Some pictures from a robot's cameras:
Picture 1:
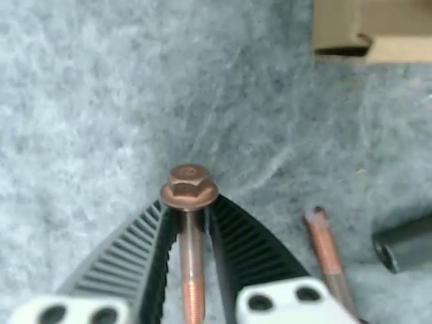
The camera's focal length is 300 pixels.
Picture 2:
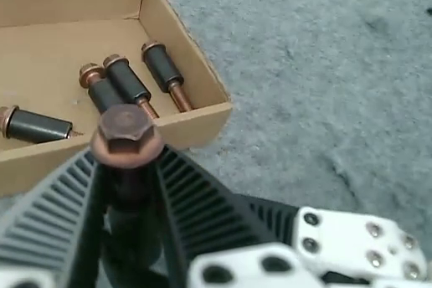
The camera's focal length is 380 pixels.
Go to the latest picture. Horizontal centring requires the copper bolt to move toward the right.
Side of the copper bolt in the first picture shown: right.
